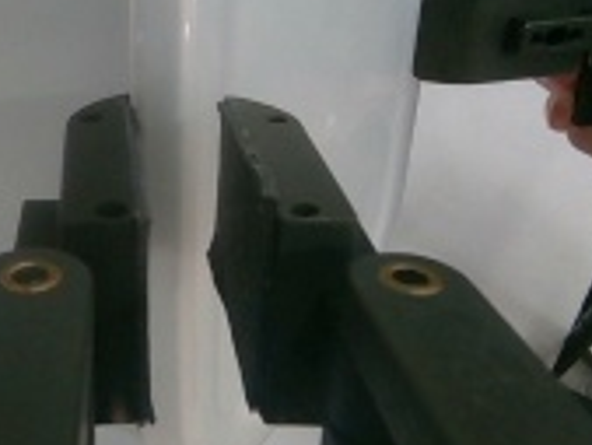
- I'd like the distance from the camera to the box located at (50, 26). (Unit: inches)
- 5.3 in
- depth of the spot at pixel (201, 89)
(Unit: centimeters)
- 11.8 cm
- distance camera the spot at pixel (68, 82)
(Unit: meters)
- 0.137 m
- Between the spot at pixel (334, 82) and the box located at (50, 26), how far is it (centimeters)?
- 7.1 cm
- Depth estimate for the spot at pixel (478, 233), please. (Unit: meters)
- 0.415 m
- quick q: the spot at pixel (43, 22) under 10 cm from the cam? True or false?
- false
